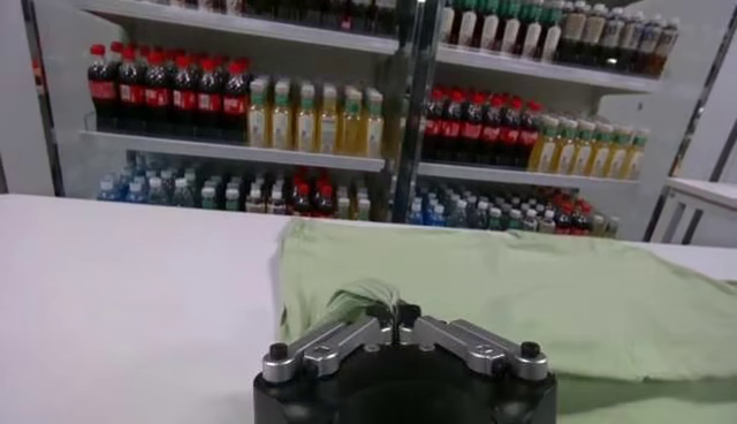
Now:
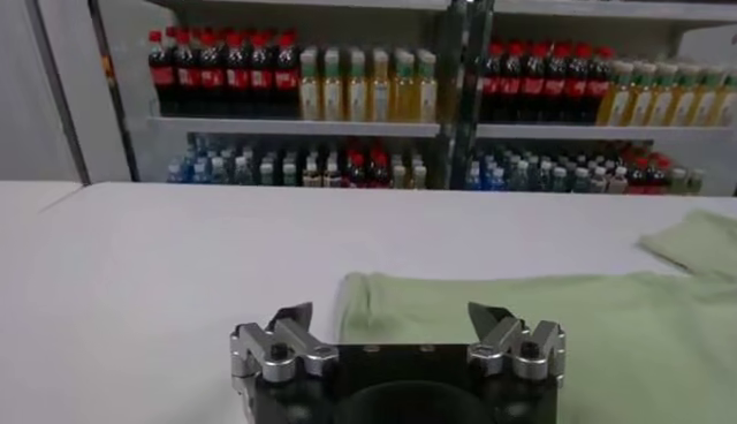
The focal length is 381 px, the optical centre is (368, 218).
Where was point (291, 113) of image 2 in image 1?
[238, 138]
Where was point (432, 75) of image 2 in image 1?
[378, 113]
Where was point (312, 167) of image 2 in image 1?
[256, 194]
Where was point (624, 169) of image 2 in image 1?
[552, 213]
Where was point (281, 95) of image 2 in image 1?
[228, 119]
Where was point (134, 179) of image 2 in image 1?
[57, 193]
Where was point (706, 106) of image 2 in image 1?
[619, 161]
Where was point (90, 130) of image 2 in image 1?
[14, 140]
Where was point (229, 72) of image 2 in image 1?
[175, 92]
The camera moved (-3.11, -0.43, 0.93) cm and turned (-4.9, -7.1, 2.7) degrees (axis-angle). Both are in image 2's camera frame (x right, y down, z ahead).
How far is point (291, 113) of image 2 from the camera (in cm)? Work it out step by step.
Match in image 1: (238, 138)
Lens distortion: small
With the camera's turn undone = (238, 138) rotated by (4.9, 7.1, -2.7) degrees = (282, 112)
Parallax in x = 282 - 291 = -9 px, too small to triangulate
Depth by eye ≈ 118.6 cm
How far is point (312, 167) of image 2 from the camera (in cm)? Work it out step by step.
Match in image 1: (256, 194)
Lens distortion: small
With the camera's turn undone = (256, 194) rotated by (4.9, 7.1, -2.7) degrees = (303, 166)
Parallax in x = 303 - 312 = -9 px, too small to triangulate
Depth by eye ≈ 125.7 cm
